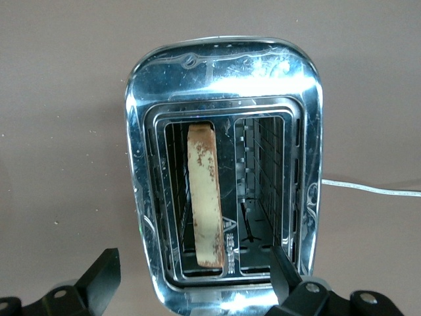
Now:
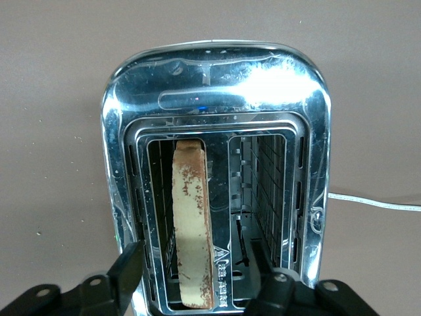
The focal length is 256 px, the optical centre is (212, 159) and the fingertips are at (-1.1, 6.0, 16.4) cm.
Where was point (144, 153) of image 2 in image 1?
[161, 134]
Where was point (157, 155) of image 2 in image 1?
[171, 139]
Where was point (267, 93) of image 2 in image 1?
[267, 81]
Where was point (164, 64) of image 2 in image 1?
[178, 57]
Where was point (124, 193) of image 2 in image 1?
[144, 170]
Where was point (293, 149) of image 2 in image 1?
[290, 128]
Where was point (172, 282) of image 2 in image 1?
[185, 255]
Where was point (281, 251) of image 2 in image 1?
[282, 222]
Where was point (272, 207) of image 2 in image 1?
[274, 186]
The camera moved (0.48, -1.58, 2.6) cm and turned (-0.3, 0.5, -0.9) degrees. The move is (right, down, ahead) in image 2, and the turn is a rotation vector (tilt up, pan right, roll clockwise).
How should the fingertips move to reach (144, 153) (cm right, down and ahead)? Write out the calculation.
In image 1: (161, 134)
Lens distortion: small
Corrected for the turn = (161, 134) rotated by (0.3, -0.5, 0.9) degrees = (159, 132)
Disparity in y = 132 - 153 = -21 px
Pixels from centre = 132 - 159 = -27 px
Depth = (focal length * move down - pixels from centre * move ahead) / disparity = (256 * (-1.58) - (-27) * 2.6) / (-21) = (-404.48 - (-70.2)) / (-21) = -334.28 / (-21) = 15.9 cm
Right of the camera = (x - centre x) * depth / focal length = (144 - 212) * 15.9 / 256 = -4.2 cm
Down from the camera = (y - centre y) * depth / focal length = (153 - 159) * 15.9 / 256 = -0.4 cm
Offset = (right, down, depth) - fingertips = (-4.2, -0.4, 15.9) - (-1.1, 6.0, 16.4) = (-3.1, -6.4, -0.5) cm
Between the fingers? no
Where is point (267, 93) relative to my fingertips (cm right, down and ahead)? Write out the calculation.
In image 1: (267, 81)
Lens distortion: small, but the parallax is too slight for a reliable depth
Estimated depth: about 15.1 cm
Right of the camera = (x - centre x) * depth / focal length = (267 - 212) * 15.1 / 256 = 3.2 cm
Down from the camera = (y - centre y) * depth / focal length = (93 - 159) * 15.1 / 256 = -3.9 cm
Offset = (right, down, depth) - fingertips = (3.2, -3.9, 15.1) - (-1.1, 6.0, 16.4) = (4.3, -9.9, -1.3) cm
Between the fingers? no
